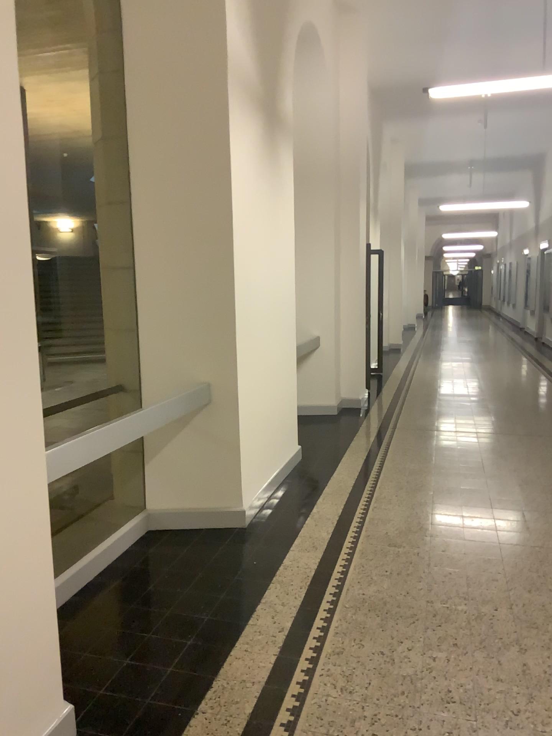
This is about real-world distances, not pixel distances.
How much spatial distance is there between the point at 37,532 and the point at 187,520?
2095 millimetres

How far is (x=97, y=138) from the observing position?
3.75m

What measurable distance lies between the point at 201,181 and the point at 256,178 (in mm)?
644

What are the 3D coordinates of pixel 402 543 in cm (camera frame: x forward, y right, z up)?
(364, 76, -110)

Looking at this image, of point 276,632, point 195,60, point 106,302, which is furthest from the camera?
point 106,302

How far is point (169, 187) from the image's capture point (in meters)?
3.72

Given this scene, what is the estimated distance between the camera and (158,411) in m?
3.14

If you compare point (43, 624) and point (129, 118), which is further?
point (129, 118)

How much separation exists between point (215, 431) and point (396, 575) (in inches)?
56.0

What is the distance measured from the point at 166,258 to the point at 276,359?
4.79 ft

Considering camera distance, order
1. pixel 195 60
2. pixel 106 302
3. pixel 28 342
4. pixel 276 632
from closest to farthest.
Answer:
1. pixel 28 342
2. pixel 276 632
3. pixel 195 60
4. pixel 106 302

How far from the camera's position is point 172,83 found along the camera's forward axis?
363 cm

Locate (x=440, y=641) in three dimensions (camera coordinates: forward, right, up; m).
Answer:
(2.66, 0.72, -1.22)

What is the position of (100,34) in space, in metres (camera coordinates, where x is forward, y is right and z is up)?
(3.74, -1.07, 2.00)

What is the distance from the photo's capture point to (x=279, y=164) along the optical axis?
4.87m

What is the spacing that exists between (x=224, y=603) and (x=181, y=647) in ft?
1.28

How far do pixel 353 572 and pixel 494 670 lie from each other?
96 cm

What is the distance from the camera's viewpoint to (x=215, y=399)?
12.9ft

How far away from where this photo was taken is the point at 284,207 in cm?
499

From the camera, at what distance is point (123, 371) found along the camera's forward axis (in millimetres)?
3977

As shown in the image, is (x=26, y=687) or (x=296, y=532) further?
(x=296, y=532)

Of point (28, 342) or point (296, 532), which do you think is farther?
point (296, 532)

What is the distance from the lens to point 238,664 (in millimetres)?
2512
